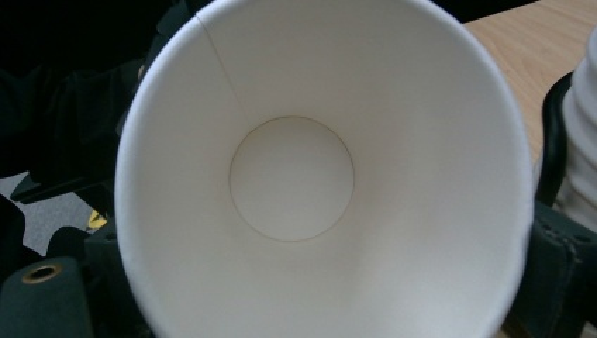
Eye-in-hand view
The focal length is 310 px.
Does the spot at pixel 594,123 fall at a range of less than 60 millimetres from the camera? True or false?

false

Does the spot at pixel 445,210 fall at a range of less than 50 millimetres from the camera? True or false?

false

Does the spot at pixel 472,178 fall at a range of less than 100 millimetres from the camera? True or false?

true

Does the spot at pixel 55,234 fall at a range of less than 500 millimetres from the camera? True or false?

true

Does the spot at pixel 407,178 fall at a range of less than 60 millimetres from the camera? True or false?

false

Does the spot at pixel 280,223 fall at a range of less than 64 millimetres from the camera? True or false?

false

